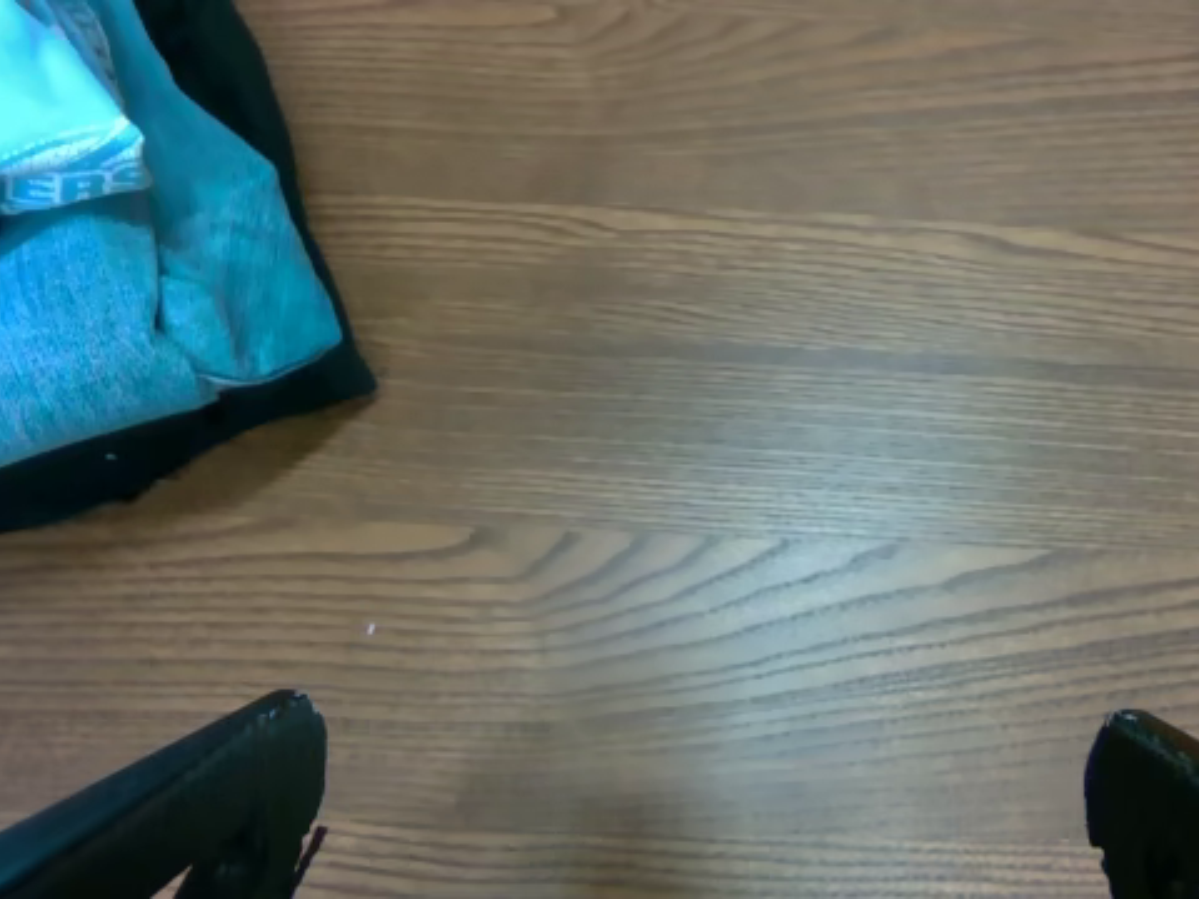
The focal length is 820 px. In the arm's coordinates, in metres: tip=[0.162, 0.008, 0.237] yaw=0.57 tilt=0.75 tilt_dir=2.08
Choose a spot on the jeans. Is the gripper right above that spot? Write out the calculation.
Jeans: at (61, 350)
Spot straight below the gripper: (673, 708)
Error right in the picture ≈ -0.182 m
Error up in the picture ≈ 0.099 m
Picture right, in the arm's axes = (cos(yaw), sin(yaw)) = (cos(0.57), sin(0.57)) = (0.842, 0.540)
Picture up, in the arm's axes = (-sin(yaw), cos(yaw)) = (-0.540, 0.842)
Move = error right · picture right + error up · picture up = -0.182 · (0.842, 0.540) + 0.099 · (-0.540, 0.842) = (-0.207, -0.015) m
Target = tip + move = (0.162, 0.008) + (-0.207, -0.015) = (-0.045, -0.007) m
Length of the move = √((-0.207)² + (-0.015)²) = 0.208 m
Lined up (within 0.02 m)? 0.208 ≥ 0.02, so no
